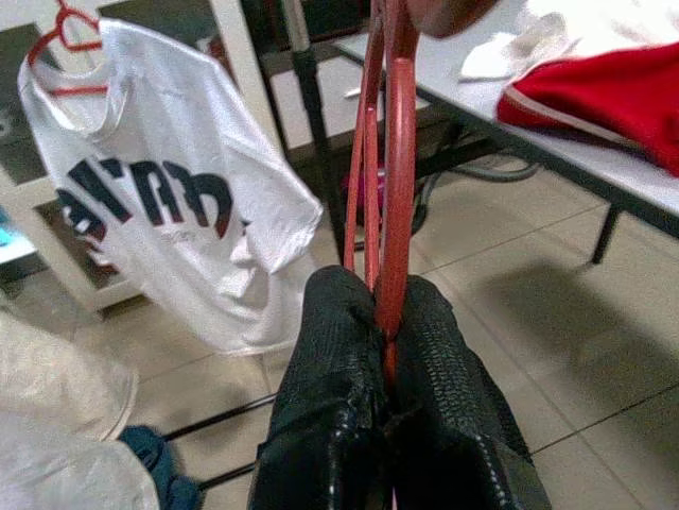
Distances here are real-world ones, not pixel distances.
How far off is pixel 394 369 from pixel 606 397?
1.041 metres

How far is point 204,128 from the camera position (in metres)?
0.467

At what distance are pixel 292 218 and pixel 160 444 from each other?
2.194 feet

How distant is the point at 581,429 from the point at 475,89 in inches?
29.82

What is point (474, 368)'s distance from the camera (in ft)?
0.212

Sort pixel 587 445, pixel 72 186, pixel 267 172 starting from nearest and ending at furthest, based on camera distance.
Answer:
pixel 267 172 → pixel 72 186 → pixel 587 445

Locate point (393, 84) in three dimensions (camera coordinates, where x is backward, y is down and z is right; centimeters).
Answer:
(-7.0, -2.7, 0.9)

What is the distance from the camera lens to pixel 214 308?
718 mm

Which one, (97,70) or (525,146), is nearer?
(525,146)

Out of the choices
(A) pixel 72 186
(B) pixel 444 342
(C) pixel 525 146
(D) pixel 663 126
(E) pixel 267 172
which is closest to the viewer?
(B) pixel 444 342

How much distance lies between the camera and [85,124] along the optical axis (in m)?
0.537

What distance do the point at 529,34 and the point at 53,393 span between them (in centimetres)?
67.8

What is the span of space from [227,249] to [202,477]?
579 millimetres

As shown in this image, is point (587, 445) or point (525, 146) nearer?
point (525, 146)

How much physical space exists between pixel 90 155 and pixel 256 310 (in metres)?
0.326

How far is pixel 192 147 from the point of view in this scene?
494mm

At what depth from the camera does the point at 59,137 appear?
1.846 feet

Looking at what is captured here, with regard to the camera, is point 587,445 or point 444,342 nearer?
point 444,342

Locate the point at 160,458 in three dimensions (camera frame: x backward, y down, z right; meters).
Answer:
(-0.874, 0.418, -0.359)

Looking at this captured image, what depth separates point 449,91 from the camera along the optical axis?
475mm

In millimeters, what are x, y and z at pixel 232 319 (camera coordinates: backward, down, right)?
(-729, 113, -177)

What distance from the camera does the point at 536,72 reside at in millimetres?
363

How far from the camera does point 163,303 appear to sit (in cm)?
73.8
